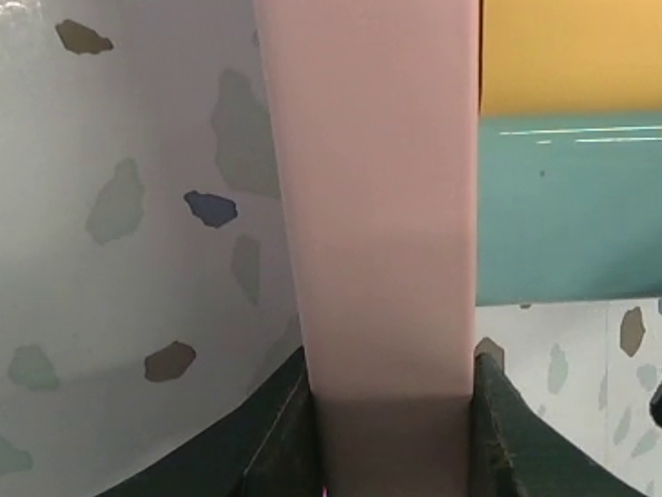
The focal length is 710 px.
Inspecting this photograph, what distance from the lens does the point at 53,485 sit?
5.52 inches

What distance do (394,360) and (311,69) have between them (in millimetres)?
47

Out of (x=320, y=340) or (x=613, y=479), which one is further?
(x=320, y=340)

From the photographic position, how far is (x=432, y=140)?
93 mm

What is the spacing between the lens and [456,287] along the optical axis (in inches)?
4.09

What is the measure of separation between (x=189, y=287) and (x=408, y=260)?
0.059 m

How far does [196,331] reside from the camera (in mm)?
149

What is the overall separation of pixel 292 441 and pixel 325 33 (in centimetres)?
5.9

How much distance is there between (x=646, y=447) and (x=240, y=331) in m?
0.184

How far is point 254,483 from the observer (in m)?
0.087

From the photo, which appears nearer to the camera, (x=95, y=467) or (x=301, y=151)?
(x=301, y=151)

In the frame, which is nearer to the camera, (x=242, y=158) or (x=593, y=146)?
(x=593, y=146)

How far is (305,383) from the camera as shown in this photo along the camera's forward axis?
124 millimetres

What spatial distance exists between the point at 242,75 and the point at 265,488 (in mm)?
83

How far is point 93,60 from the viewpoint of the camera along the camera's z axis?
5.02 inches

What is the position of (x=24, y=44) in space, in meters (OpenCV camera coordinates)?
(-0.049, -0.033, 0.122)

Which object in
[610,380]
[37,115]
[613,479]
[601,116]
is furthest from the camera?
[610,380]

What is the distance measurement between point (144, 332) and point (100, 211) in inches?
0.99

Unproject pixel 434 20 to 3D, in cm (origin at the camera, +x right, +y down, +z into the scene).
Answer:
(1.3, -2.8, 8.5)

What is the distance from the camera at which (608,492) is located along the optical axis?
0.074m

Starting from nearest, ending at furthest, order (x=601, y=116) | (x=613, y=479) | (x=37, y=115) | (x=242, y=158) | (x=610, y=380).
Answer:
(x=613, y=479)
(x=601, y=116)
(x=37, y=115)
(x=242, y=158)
(x=610, y=380)

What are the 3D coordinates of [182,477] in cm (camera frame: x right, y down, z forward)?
(-1.7, 2.7, 8.6)

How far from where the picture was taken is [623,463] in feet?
0.826
